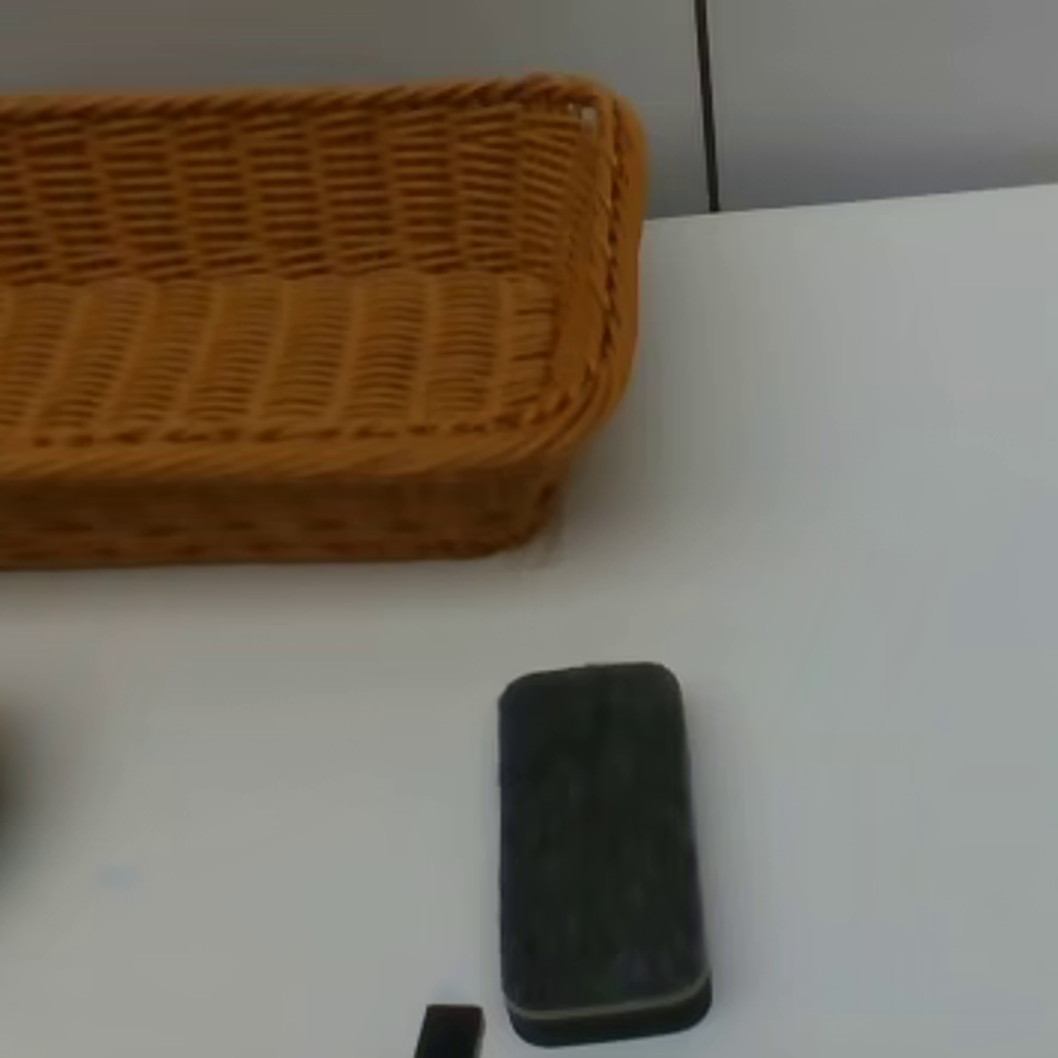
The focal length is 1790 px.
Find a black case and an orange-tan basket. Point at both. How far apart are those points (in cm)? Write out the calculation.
Black case: pixel (603, 946), depth ≈ 42.7 cm
Orange-tan basket: pixel (266, 326), depth ≈ 62.2 cm
Difference in the image plane ≈ 23.2 cm
Depth difference = 62.2 − 42.7 = 19.5 cm
Straight-line distance = √(difference in the image plane² + depth difference²) = √(23.2² + 19.5²) = 30.3 cm
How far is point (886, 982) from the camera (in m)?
0.435
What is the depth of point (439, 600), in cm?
53.1
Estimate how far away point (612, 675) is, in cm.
48.7
